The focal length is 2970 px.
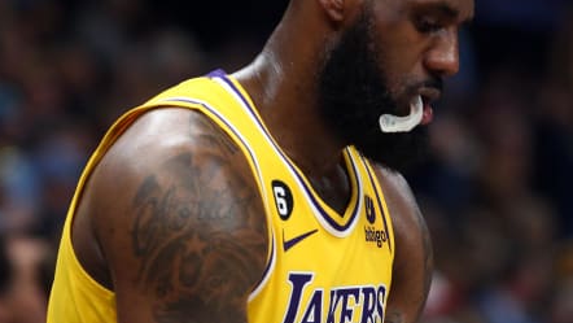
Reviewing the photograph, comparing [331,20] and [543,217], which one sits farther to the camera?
[543,217]

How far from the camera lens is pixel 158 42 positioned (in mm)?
19313

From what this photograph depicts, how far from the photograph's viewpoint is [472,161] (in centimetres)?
2157

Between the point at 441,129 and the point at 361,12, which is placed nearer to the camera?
the point at 361,12

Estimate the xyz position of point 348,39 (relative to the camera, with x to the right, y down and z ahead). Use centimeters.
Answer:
(11, -23, 550)

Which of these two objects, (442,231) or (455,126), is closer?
(442,231)

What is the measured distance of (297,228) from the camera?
542 centimetres

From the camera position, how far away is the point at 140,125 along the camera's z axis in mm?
5229

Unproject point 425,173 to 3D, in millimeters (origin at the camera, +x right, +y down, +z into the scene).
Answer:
(969, 81, 20635)

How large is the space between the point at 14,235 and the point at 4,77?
4795mm

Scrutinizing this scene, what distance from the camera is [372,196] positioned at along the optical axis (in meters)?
6.16

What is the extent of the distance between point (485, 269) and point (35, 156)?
10.9 feet

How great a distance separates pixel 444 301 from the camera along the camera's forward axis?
49.9 feet

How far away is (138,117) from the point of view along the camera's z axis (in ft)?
17.5

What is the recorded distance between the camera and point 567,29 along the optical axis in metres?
27.3

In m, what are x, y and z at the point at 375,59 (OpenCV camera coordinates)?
(0.16, -0.19, 5.44)

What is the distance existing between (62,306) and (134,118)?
16.1 inches

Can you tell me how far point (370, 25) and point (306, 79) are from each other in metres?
0.28

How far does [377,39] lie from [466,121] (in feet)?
58.3

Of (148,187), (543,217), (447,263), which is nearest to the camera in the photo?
(148,187)

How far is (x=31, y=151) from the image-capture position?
51.5 feet

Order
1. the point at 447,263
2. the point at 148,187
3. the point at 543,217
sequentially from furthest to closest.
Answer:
the point at 543,217 → the point at 447,263 → the point at 148,187

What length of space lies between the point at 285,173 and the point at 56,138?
33.2 feet
